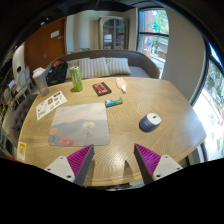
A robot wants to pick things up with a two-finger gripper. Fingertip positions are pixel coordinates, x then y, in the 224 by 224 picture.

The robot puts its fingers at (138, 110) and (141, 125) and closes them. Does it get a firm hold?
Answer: No

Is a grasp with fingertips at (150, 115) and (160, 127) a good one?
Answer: Yes

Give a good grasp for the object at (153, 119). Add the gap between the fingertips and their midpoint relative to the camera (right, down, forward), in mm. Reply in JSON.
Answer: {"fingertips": [[139, 119], [158, 127]], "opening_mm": 90, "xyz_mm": [154, 49, 337]}

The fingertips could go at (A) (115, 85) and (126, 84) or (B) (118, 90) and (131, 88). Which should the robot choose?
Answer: A

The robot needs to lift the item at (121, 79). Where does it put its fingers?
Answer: [[115, 86], [127, 85]]

